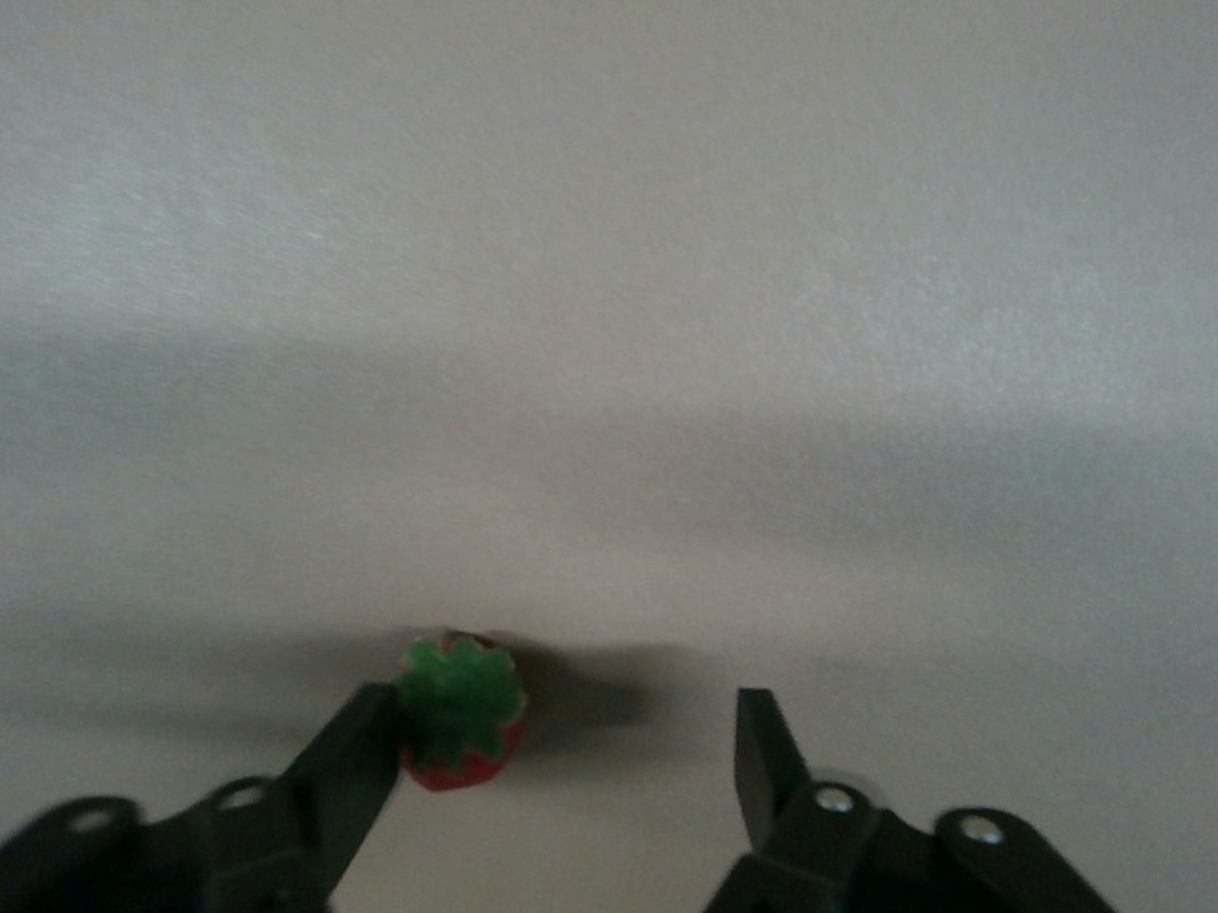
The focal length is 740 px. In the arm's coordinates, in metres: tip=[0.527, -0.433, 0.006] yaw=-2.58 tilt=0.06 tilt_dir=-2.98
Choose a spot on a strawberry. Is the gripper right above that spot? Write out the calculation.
Strawberry: at (459, 714)
Spot straight below the gripper: (569, 722)
Error right in the image ≈ -0.021 m
Error up in the image ≈ 0.013 m
Image right, in the arm's axes = (cos(yaw), sin(yaw)) = (cos(-2.58), sin(-2.58)) = (-0.846, -0.533)
Image up, in the arm's axes = (-sin(yaw), cos(yaw)) = (0.533, -0.846)
Move = error right × image right + error up × image up = -0.021 × (-0.846, -0.533) + 0.013 × (0.533, -0.846) = (0.025, 0.000) m
Target = tip + move = (0.527, -0.433) + (0.025, 0.000) = (0.552, -0.433) m
Length of the move = √(0.025² + 0.000²) = 0.025 m
Lined up (within 0.02 m)? 0.025 ≥ 0.02, so no
